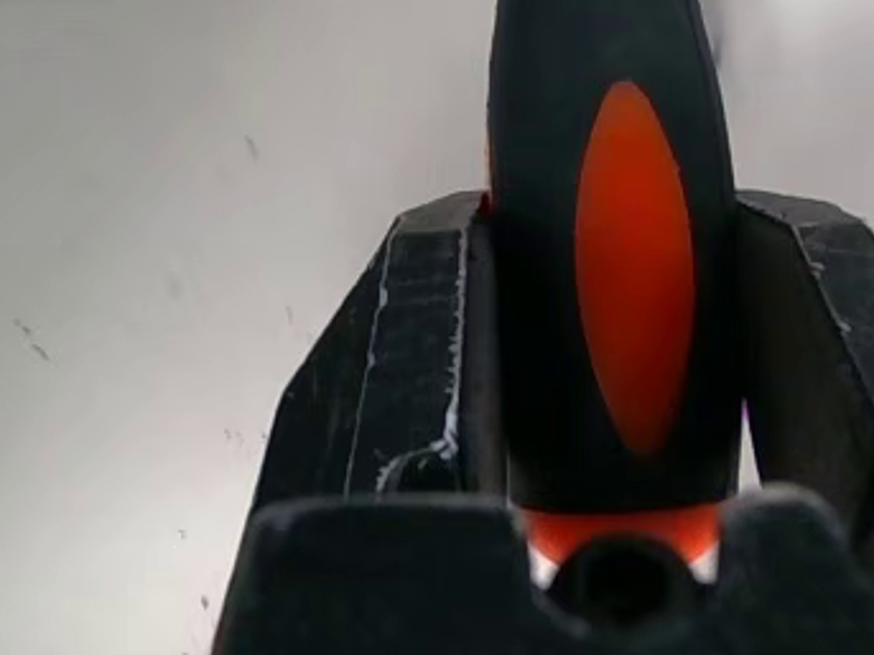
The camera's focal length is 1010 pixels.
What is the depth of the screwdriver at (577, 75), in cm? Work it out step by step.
Actual size ≈ 2.2 cm
Edges: (491, 78), (715, 72)
Size in the image = √((715 - 491)² + (78 - 72)²) = 224 px
Depth = focal length · actual size / size in the image = 1010 · 2.2 / 224 = 9.9 cm
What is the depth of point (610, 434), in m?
0.090
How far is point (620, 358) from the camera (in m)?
0.091
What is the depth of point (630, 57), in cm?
9.7
